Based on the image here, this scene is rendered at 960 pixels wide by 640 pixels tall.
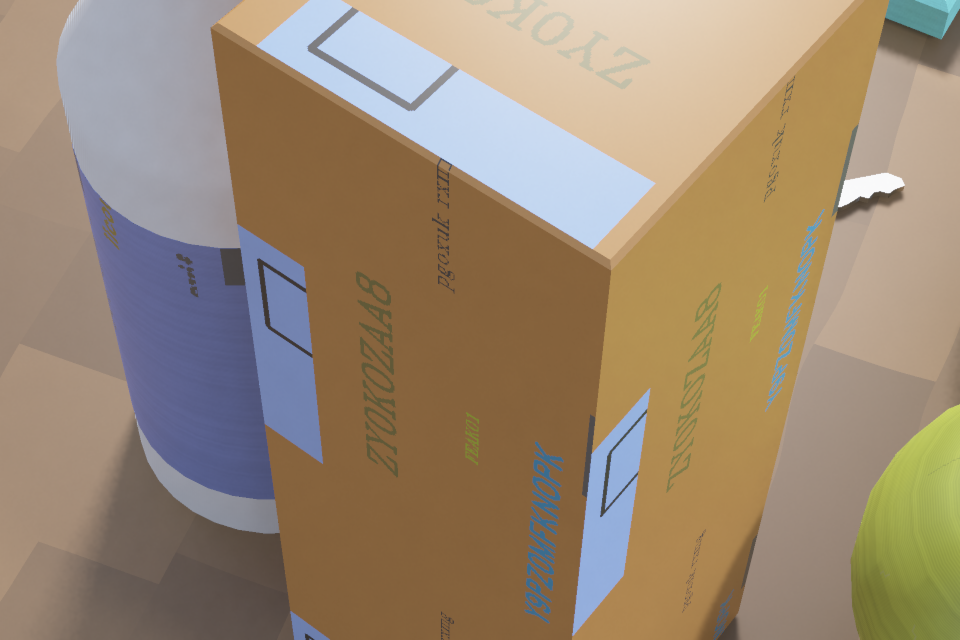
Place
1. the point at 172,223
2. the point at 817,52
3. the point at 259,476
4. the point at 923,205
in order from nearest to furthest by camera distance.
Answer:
the point at 817,52, the point at 172,223, the point at 259,476, the point at 923,205

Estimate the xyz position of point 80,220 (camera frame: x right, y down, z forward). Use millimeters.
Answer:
(-101, -25, 506)

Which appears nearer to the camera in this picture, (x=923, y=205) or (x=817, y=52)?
(x=817, y=52)

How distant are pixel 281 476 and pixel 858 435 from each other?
16.3 centimetres

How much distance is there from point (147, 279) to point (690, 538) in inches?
4.51

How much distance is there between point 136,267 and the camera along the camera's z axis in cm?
38.4

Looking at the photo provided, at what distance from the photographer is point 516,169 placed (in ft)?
0.852

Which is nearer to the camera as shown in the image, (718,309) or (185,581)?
(718,309)

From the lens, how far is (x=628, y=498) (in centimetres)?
31.5

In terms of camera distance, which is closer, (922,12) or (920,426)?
(920,426)

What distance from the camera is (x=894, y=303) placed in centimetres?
49.3

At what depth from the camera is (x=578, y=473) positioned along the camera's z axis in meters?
0.292

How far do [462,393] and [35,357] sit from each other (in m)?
0.209

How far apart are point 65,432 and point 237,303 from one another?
104 millimetres

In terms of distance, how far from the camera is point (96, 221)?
388mm

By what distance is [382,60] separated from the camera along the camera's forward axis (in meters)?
0.271

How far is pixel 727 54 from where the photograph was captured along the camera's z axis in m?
0.272

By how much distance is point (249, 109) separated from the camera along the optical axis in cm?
28.3

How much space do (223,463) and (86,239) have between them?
98 mm

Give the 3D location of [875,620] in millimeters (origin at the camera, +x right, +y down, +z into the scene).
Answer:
(78, 59, 392)

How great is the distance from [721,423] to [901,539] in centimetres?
6.7

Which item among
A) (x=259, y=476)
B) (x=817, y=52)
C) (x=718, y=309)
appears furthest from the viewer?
(x=259, y=476)

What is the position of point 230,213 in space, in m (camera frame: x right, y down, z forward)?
(-0.045, -0.019, 0.361)
